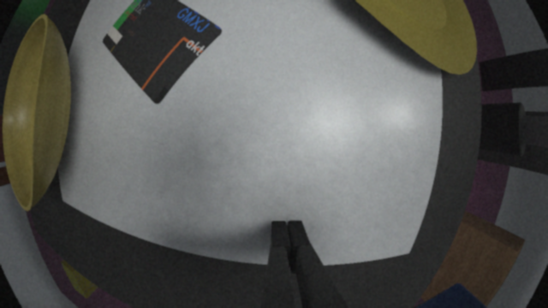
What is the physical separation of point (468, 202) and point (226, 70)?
8.603ft

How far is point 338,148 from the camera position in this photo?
91mm

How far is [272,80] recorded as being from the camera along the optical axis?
8.5cm

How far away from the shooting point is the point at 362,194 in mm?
95

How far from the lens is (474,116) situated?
9.6 centimetres

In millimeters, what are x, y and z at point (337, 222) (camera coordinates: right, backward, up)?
(37, -96, -39)

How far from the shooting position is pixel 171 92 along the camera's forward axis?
0.083m

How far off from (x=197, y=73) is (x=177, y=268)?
0.124 meters

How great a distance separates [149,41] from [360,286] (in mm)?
225

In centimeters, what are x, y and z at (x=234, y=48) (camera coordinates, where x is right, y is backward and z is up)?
(-2.0, -8.2, 5.4)

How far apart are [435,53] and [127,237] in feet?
0.812

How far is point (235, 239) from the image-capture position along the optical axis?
0.310ft

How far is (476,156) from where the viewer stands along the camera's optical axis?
0.101 m

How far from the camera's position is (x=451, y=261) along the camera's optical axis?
693 mm

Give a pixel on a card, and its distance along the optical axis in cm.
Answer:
[158, 43], 7.8 cm
